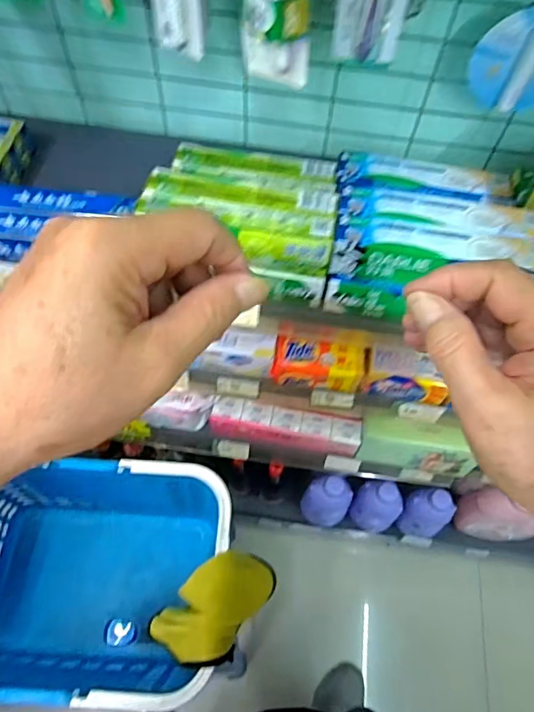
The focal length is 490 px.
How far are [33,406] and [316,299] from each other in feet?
1.209

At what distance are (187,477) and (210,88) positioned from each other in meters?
0.536

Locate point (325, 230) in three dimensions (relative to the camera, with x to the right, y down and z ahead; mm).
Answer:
(54, -116, 452)

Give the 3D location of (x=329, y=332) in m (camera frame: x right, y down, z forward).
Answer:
(0.081, -0.030, 0.641)

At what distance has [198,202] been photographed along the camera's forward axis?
0.465 m

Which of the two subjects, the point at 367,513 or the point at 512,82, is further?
the point at 367,513

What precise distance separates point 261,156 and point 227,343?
23.7 cm

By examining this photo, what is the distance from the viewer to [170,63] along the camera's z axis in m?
0.581

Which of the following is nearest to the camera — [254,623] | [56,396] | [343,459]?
[56,396]

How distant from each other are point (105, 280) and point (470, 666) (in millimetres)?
1486

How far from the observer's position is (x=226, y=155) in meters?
0.561

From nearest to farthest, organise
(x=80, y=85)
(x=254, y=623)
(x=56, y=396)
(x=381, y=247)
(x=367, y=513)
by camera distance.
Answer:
(x=56, y=396), (x=381, y=247), (x=80, y=85), (x=367, y=513), (x=254, y=623)

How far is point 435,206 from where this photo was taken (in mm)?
472

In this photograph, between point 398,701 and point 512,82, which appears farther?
point 398,701

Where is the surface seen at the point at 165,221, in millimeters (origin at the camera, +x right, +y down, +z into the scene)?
(-38, -50, 183)

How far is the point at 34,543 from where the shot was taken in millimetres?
923

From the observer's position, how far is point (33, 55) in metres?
0.637

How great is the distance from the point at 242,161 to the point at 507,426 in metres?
0.443

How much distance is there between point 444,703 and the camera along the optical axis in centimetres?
127.9

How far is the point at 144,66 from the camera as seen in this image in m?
0.581

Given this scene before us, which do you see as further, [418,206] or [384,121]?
[384,121]

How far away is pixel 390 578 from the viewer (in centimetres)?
138.4

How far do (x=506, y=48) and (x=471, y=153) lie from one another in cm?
17.9
